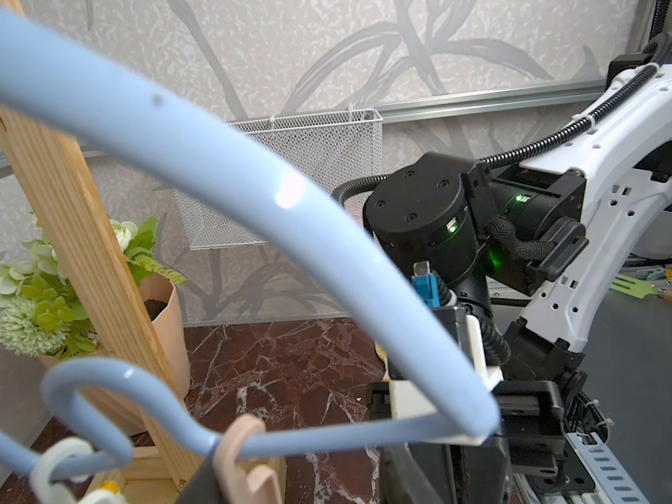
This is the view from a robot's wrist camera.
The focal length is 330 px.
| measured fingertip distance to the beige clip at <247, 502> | 2.1 cm |
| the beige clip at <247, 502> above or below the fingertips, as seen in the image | below |
